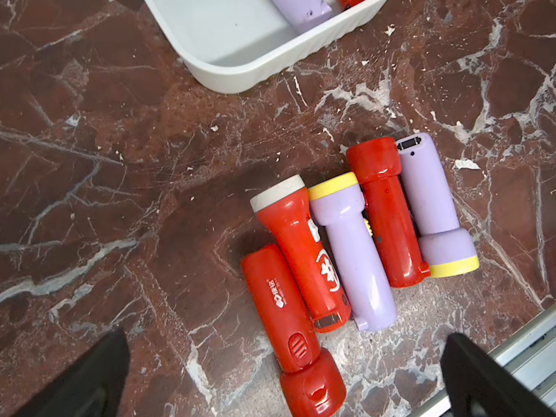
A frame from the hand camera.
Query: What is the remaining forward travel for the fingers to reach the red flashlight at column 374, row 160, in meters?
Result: Estimated 0.192 m.
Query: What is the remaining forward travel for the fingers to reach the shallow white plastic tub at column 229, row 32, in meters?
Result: Estimated 0.287 m.
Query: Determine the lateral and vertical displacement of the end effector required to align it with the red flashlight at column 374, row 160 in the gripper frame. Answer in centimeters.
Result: The in-plane displacement from the gripper axis to the red flashlight at column 374, row 160 amounts to 8.0 cm to the right and 3.6 cm down.
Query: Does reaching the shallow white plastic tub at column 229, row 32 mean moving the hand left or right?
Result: Left, no doubt.
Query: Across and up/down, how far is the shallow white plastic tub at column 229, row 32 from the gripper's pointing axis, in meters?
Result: Move the gripper 0.054 m to the left and 0.052 m up.
